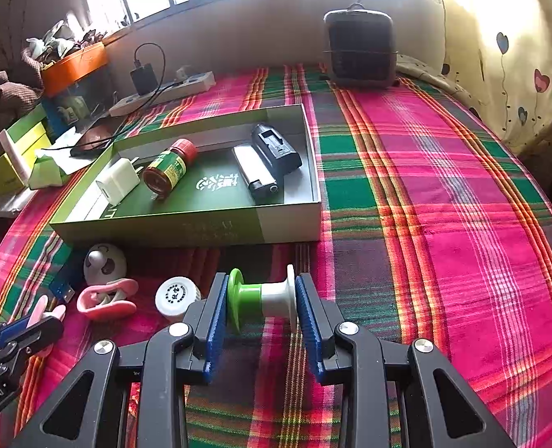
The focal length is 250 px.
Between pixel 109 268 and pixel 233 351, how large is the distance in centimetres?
10.8

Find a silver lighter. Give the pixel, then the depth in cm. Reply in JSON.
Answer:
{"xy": [253, 171], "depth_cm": 20.7}

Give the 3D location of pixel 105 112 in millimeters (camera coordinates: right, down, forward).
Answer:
(-488, -324, 560)

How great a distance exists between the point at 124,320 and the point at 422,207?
0.230 meters

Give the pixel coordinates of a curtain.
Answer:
[530,43]

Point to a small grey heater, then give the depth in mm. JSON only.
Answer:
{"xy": [361, 49], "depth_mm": 303}

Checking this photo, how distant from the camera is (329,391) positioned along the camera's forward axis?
0.103 m

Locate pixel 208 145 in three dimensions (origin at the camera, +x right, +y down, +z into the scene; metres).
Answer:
(-0.074, -0.087, 0.264)

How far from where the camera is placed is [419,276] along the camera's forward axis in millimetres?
137

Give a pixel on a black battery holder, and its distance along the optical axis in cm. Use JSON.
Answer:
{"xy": [276, 149], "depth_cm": 20.8}

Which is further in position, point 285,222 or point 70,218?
point 70,218

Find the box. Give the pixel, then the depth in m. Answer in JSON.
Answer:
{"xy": [219, 229], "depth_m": 0.159}

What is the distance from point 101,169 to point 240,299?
251 millimetres

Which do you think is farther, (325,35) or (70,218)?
(325,35)

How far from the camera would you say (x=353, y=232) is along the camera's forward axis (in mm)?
167

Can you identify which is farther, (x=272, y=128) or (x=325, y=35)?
(x=325, y=35)

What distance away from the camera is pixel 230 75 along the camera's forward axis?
503 millimetres

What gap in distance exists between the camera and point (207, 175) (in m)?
0.232

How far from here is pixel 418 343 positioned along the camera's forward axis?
0.070 m

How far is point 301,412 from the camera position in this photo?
0.322 feet

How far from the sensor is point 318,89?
1.189 feet

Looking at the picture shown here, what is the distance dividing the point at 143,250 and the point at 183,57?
1.873ft
